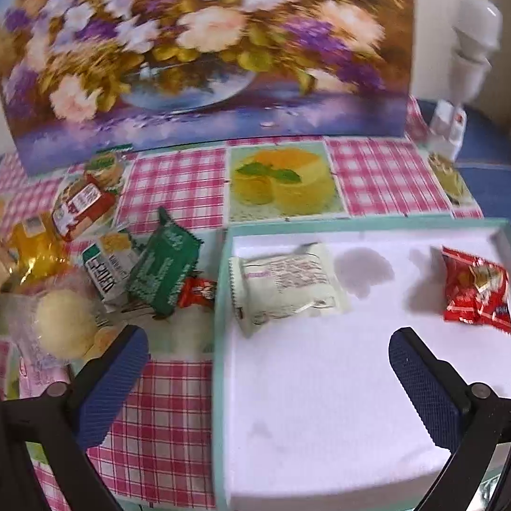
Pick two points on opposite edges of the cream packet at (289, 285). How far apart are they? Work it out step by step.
Real span ≈ 8.8 cm
Opposite edges: (233, 300), (334, 274)
Span in pixels = √((334 - 233)² + (300 - 274)²) = 104 px
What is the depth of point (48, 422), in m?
0.047
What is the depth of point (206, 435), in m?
0.179
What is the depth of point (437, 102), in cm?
40.8
